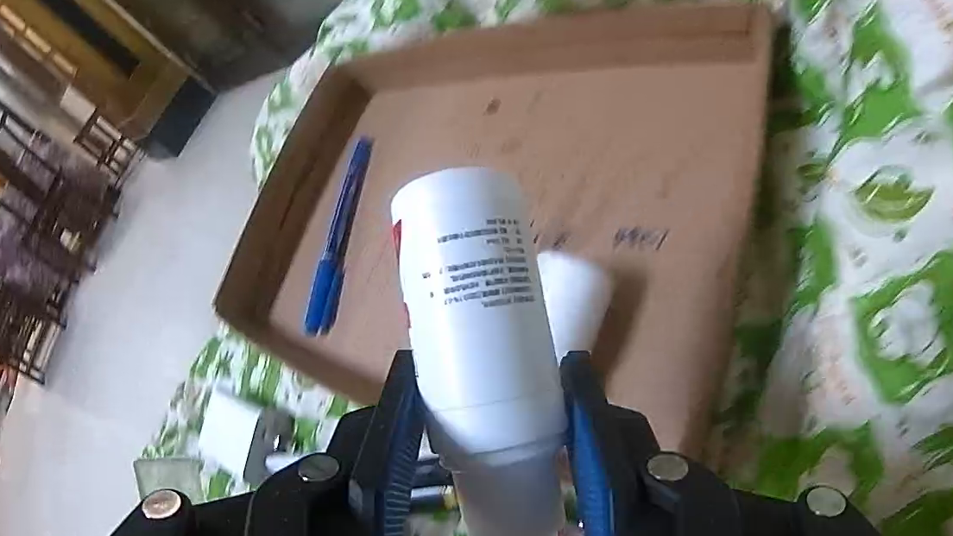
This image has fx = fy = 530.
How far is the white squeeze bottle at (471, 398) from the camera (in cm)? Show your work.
Physical span ≈ 2.6 cm
Opposite edges: (425, 408), (558, 382)
Span in the image = √((558 − 425)² + (408 − 382)²) = 136 px
Depth = focal length × physical span ÷ span in the image = 530 × 2.6 ÷ 136 = 10.1 cm
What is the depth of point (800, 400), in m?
0.14
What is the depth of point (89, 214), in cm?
254.8
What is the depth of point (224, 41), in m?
2.06
